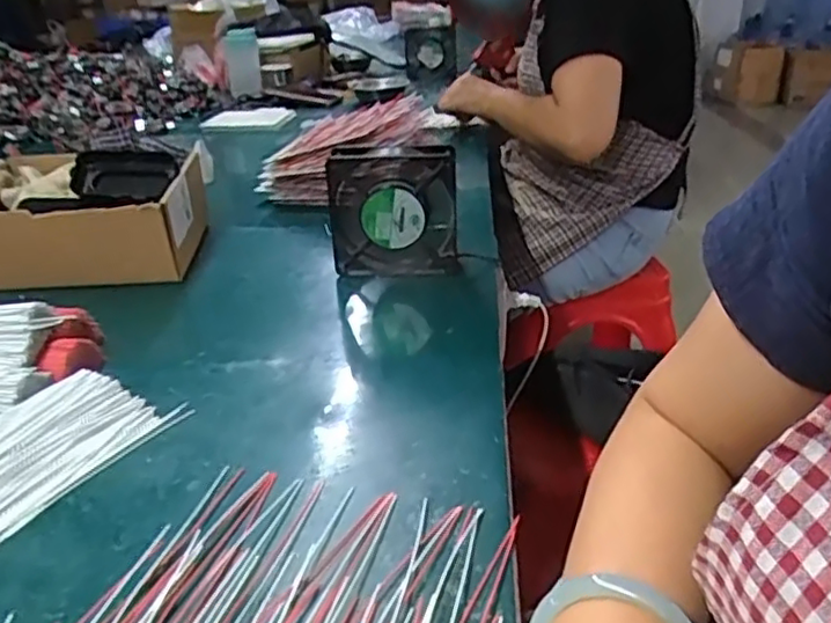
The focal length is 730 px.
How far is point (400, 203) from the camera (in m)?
0.678
